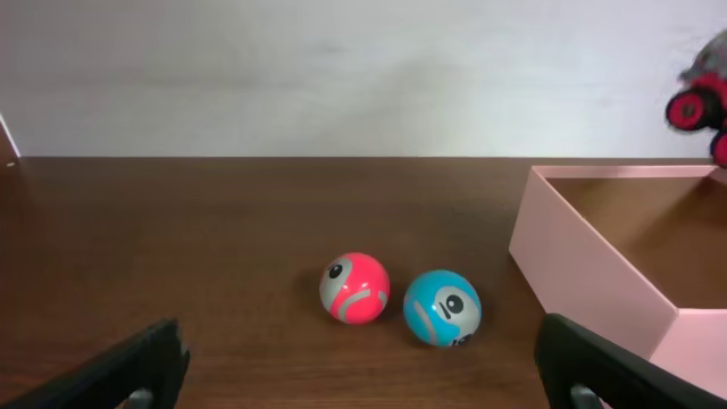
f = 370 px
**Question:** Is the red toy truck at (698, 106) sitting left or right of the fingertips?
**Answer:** Right.

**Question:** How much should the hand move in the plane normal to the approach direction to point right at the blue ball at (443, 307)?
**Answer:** Right: 6 cm, then down: 11 cm.

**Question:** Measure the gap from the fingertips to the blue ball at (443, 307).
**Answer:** Roughly 18 cm.

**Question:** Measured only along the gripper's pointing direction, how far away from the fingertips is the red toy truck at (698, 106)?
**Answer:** Roughly 21 cm.

